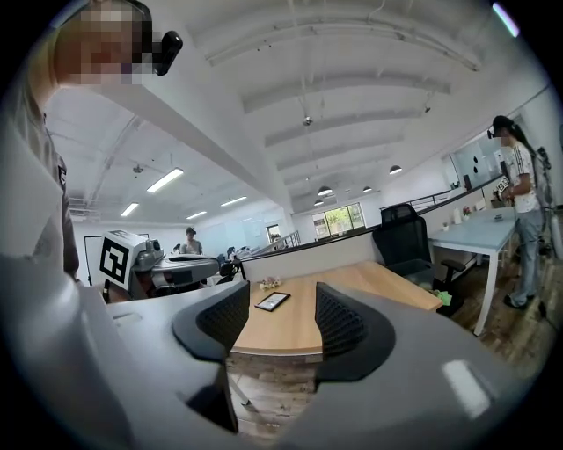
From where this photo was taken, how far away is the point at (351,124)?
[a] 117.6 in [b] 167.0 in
a
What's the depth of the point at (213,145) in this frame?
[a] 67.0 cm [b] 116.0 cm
b
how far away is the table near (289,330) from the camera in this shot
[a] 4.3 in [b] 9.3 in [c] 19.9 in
c
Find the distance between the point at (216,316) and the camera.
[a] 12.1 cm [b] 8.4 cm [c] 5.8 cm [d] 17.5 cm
c
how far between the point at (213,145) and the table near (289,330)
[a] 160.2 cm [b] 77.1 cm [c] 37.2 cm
a
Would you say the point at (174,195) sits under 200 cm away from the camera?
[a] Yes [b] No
b
